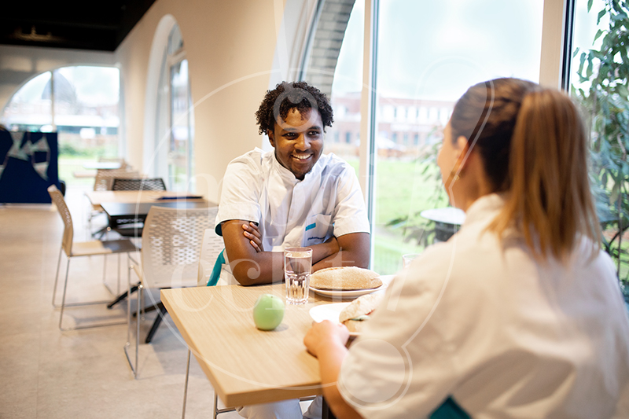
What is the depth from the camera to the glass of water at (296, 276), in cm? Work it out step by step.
Edge pixels: (298, 247), (298, 304)
True size parallel to the image plane ~ 16.0 cm
Apparent size = 304 - 247 = 57 px
Focal length ~ 500 px
Distance = focal length * true size / apparent size = 500 * 16.0 / 57 = 140.4 cm
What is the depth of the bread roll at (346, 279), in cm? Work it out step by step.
Edge pixels: (309, 280), (381, 280)
True size parallel to the image plane ~ 20.7 cm
Apparent size = 381 - 309 = 72 px
Distance = focal length * true size / apparent size = 500 * 20.7 / 72 = 143.8 cm
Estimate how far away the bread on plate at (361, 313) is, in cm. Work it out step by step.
Edge pixels: (381, 290), (351, 331)
True size parallel to the image plane ~ 11.9 cm
Apparent size = sqrt((381 - 351)**2 + (331 - 290)**2) = 51 px
Distance = focal length * true size / apparent size = 500 * 11.9 / 51 = 116.7 cm
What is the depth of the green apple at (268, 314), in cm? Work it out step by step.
Edge pixels: (268, 293), (268, 330)
True size parallel to the image plane ~ 8.4 cm
Apparent size = 330 - 293 = 37 px
Distance = focal length * true size / apparent size = 500 * 8.4 / 37 = 113.5 cm
